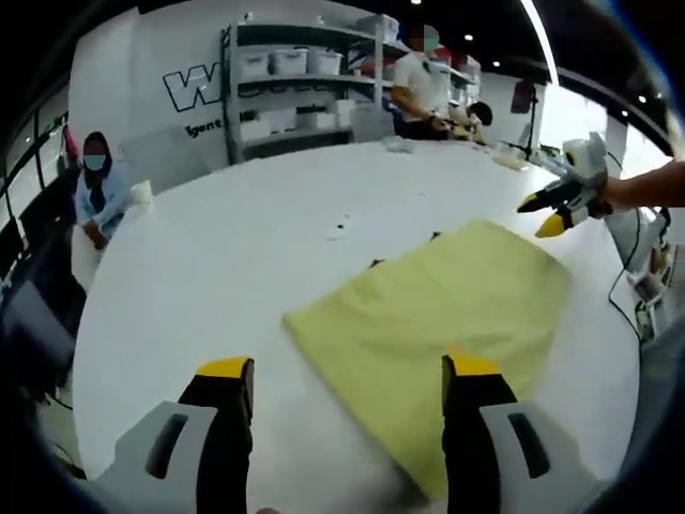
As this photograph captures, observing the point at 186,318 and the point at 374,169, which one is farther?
the point at 374,169

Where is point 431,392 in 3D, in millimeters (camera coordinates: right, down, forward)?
(63, 100, 138)

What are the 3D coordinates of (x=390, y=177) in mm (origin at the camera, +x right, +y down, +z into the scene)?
(112, -205, 557)

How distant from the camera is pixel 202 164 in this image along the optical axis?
91.1 cm

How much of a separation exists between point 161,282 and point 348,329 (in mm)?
270

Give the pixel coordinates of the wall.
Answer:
(161, 118)

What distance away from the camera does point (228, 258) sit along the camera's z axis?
28.5 centimetres

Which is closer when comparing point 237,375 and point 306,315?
point 237,375

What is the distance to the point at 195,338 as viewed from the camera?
18.1 cm

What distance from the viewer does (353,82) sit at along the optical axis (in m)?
2.27

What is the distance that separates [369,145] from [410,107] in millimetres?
546

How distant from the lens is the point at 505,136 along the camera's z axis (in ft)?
11.45

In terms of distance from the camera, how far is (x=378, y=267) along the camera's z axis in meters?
0.26

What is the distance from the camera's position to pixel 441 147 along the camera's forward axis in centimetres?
106.0

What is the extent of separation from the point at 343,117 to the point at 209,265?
2.25m

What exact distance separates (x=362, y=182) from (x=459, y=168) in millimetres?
437

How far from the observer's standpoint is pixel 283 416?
0.14 m

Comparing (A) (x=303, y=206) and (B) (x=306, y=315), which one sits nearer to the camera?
(B) (x=306, y=315)
